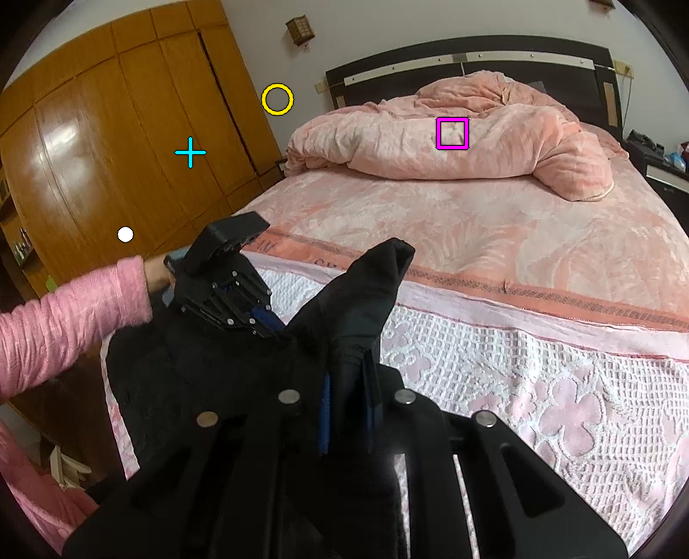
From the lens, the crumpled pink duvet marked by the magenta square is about 0.62 m away.
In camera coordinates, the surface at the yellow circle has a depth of 1.92 m.
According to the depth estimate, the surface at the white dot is 1.36 m from the camera.
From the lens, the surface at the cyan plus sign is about 1.63 m away.
